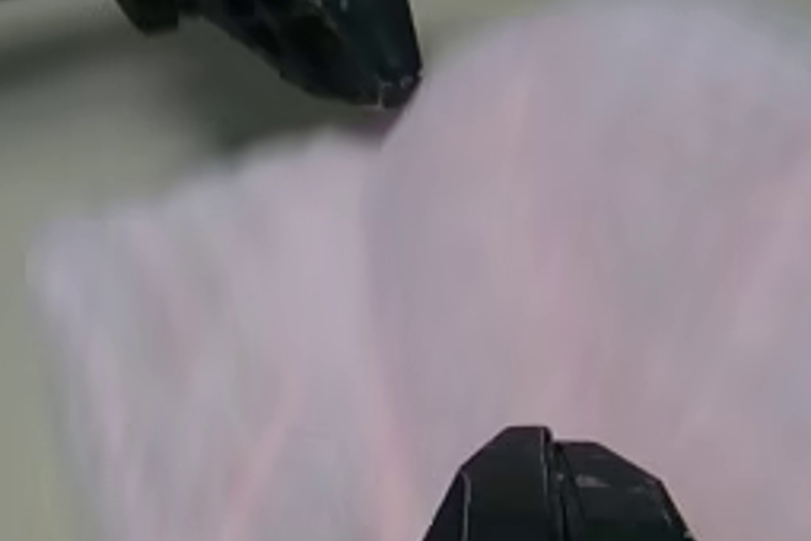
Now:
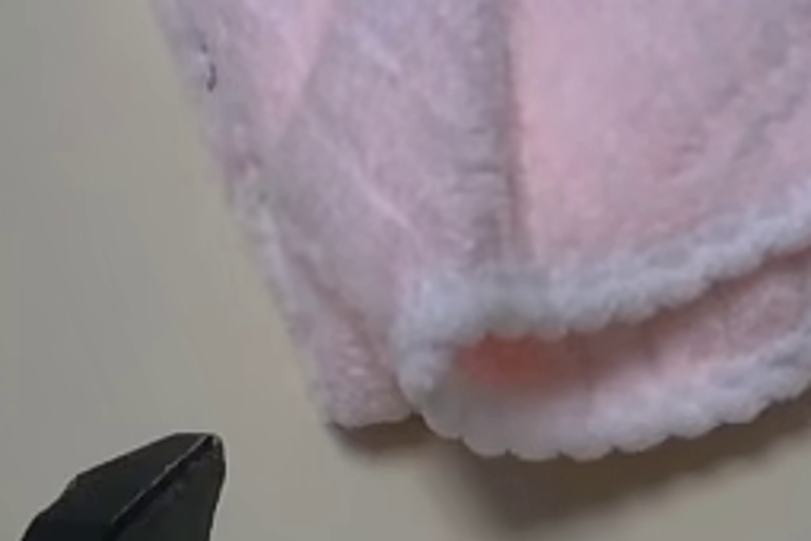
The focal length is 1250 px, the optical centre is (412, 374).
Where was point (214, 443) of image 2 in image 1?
on the gripper
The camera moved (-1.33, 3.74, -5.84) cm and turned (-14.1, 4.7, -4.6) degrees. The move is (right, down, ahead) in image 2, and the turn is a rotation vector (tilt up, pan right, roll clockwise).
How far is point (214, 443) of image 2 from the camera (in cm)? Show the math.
In image 1: it moves with the camera, so can't triangulate
Depth by eye ≈ 12.2 cm
